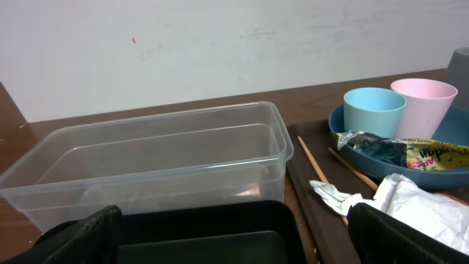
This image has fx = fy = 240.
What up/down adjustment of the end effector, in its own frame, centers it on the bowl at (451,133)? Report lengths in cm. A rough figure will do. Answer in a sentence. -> For the arm to point straight at the bowl at (451,133), its up/down shift in the gripper's frame is 8 cm down.
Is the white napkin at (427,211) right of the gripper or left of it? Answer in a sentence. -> Horizontally, the white napkin is offset from the gripper to the right.
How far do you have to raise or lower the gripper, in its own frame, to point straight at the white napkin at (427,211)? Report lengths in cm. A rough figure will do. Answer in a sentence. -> The up/down move of the end effector in its own frame that lines it up with the white napkin at (427,211) is 10 cm down.
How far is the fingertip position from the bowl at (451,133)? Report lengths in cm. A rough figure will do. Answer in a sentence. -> The gap from the gripper tips to the bowl is around 40 cm.
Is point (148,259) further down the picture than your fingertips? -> Yes.
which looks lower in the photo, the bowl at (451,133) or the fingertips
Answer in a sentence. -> The fingertips are lower in the photo.
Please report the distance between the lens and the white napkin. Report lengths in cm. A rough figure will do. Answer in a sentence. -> The white napkin appears at a camera distance of 24 cm.
